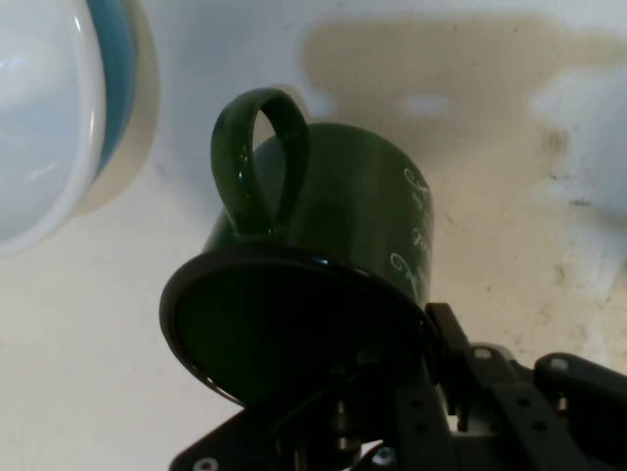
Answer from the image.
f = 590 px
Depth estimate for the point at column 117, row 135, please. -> It's roughly 0.265 m from the lens.
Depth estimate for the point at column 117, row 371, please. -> It's roughly 0.334 m from the lens.
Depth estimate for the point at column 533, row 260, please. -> It's roughly 0.247 m from the lens.
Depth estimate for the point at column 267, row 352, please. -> It's roughly 0.207 m from the lens.
